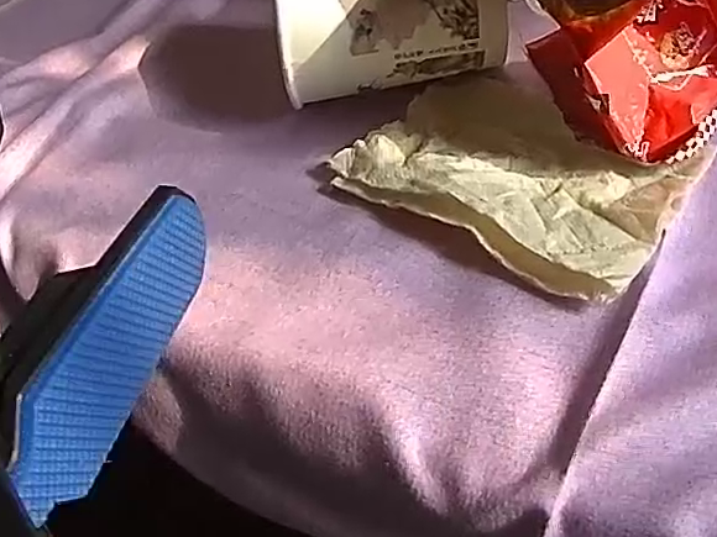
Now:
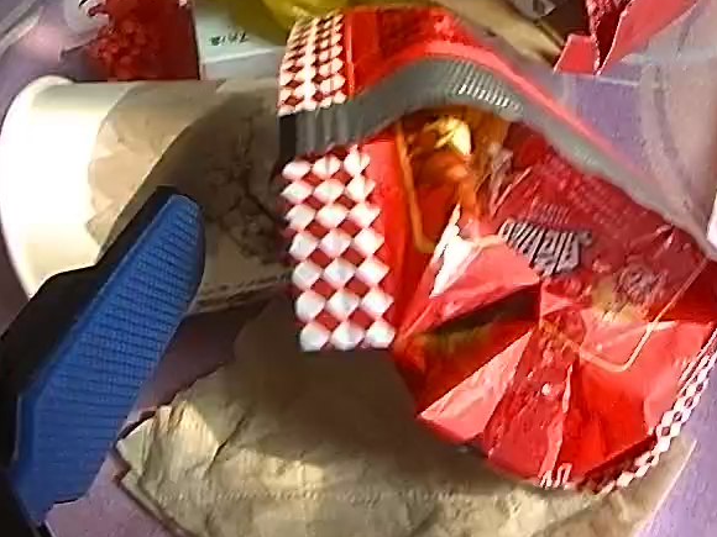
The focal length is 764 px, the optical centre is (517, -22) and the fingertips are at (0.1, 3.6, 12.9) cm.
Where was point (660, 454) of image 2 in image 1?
[698, 148]
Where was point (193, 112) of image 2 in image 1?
out of view
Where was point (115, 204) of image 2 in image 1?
out of view
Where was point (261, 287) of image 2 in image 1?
[442, 55]
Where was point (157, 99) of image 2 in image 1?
out of view
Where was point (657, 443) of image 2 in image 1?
[697, 137]
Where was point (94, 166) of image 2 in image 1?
out of view
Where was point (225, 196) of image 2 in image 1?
out of view
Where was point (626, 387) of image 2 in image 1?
[679, 97]
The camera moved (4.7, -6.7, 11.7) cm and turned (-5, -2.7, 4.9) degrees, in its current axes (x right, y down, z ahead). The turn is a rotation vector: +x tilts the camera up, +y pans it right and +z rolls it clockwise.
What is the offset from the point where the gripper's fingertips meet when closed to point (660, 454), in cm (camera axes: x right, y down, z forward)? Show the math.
Same point in image 1: (698, 148)
Lens distortion: too large to triangulate
Depth ≈ 13.3 cm
Right of the camera ≈ 3.0 cm
Down from the camera ≈ 9.8 cm
Offset = (right, down, depth) − fingertips = (3.0, 9.8, 13.3) − (0.1, 3.6, 12.9) = (2.9, 6.2, 0.4) cm
If I closed now, would that point be between the fingertips? no
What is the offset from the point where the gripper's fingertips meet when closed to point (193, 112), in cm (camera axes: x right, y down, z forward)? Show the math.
Same point in image 1: out of view, so can't triangulate
Depth ≈ 16.3 cm
Right of the camera ≈ -7.5 cm
Down from the camera ≈ 3.1 cm
Offset = (right, down, depth) − fingertips = (-7.5, 3.1, 16.3) − (0.1, 3.6, 12.9) = (-7.6, -0.5, 3.4) cm
If I closed now, would that point be between the fingertips? no
